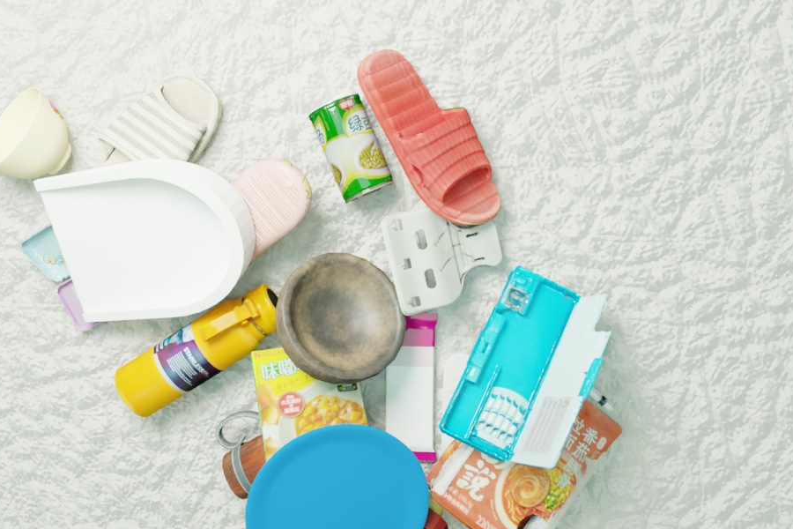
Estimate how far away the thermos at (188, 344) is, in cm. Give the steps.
Edge pixels: (120, 398), (277, 297)
Physical size across the view: about 24.0 cm
Size in pixels = sqrt((277 - 120)^2 + (398 - 297)^2) = 187 px
Focal length: about 810 px
Distance = focal length * physical size / size in pixels = 810 * 24.0 / 187 = 104.0 cm
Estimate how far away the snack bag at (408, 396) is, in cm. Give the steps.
Edge pixels: (423, 312), (421, 461)
Physical size across the view: about 19.4 cm
Size in pixels = sqrt((423 - 421)^2 + (461 - 312)^2) = 149 px
Distance = focal length * physical size / size in pixels = 810 * 19.4 / 149 = 105.5 cm
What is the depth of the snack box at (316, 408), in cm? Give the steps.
Edge pixels: (253, 351), (268, 458)
Physical size across the view: about 13.5 cm
Size in pixels = sqrt((268 - 253)^2 + (458 - 351)^2) = 108 px
Distance = focal length * physical size / size in pixels = 810 * 13.5 / 108 = 101.2 cm
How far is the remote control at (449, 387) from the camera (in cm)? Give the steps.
Edge pixels: (458, 352), (441, 450)
Physical size across the view: about 12.9 cm
Size in pixels = sqrt((458 - 441)^2 + (450 - 352)^2) = 99 px
Distance = focal length * physical size / size in pixels = 810 * 12.9 / 99 = 105.5 cm
